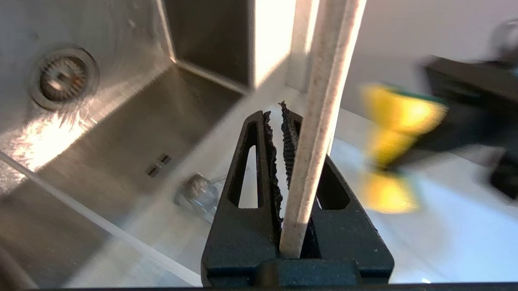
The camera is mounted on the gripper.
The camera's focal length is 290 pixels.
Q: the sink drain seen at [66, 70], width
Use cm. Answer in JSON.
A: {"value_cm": 11.2}
